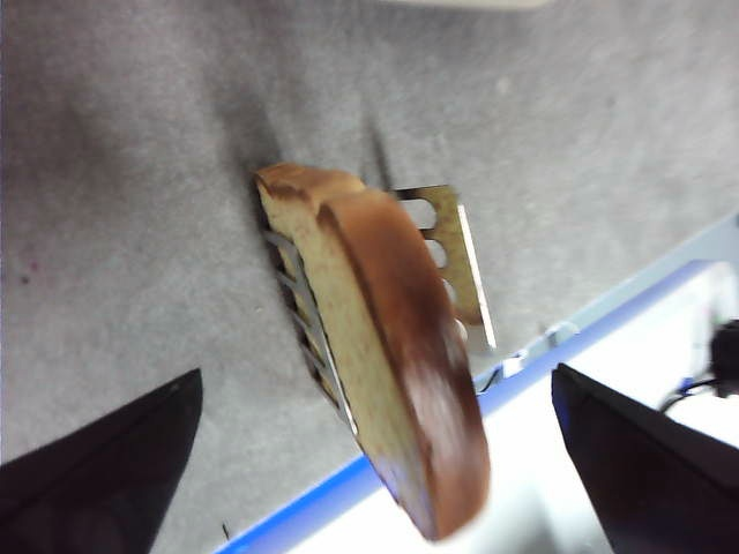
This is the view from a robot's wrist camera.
From the fingertips, how would one move along the gripper's axes to arrive at the bread at (383, 302), in cm?
right 0.1, up 3.1 and back 1.9
